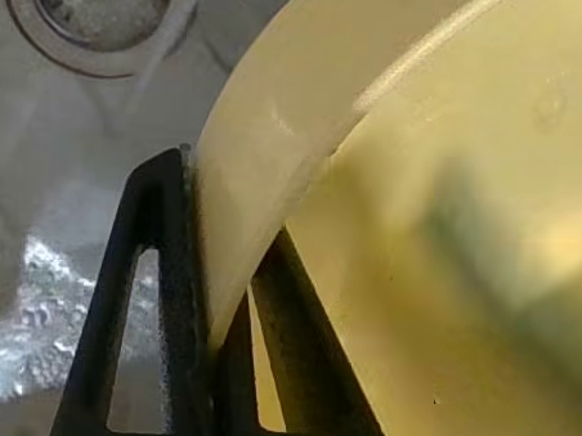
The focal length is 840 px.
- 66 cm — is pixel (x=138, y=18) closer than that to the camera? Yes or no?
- yes
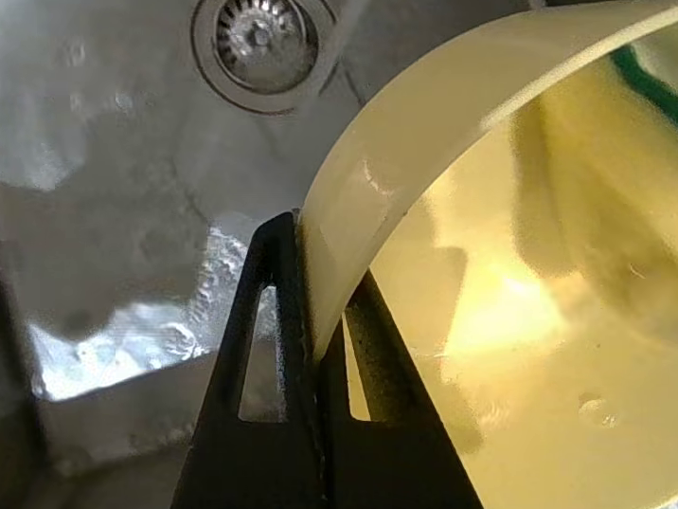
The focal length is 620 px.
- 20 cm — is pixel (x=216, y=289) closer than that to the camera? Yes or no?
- no
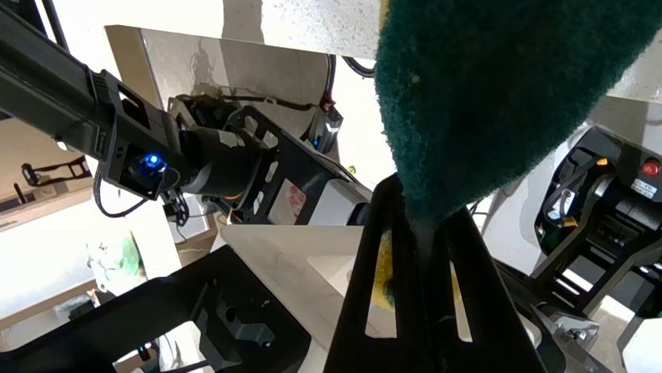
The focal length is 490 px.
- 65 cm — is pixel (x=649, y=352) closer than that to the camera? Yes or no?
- no
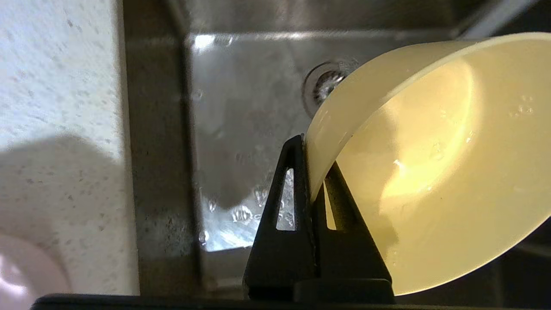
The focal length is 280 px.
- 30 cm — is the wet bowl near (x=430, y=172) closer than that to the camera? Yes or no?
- yes
